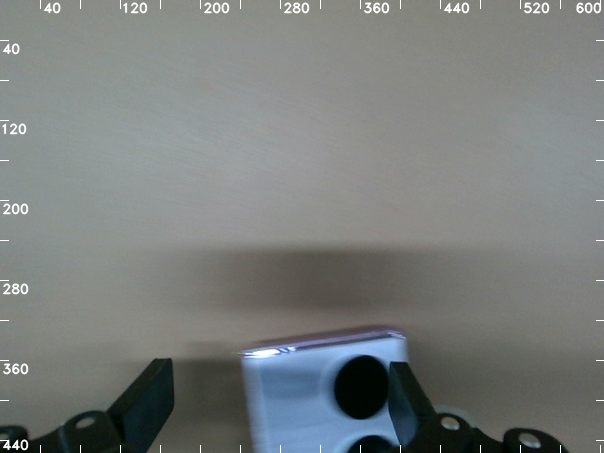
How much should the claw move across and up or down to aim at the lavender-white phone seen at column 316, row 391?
Just 1.6 cm right and 1.1 cm down.
